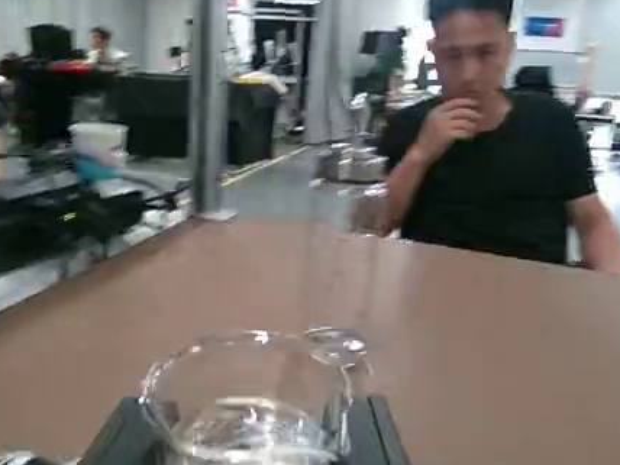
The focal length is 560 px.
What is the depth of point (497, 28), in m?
1.108
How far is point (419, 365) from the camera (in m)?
0.463
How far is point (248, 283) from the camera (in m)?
0.610
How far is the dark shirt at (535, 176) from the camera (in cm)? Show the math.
True size ≈ 34.5 cm
Edge pixels: (437, 161), (593, 186)
Size in pixels = √((593 - 437)² + (186 - 161)²) = 158 px
Distance from the camera = focal length × true size / size in pixels = 560 × 34.5 / 158 = 122.3 cm
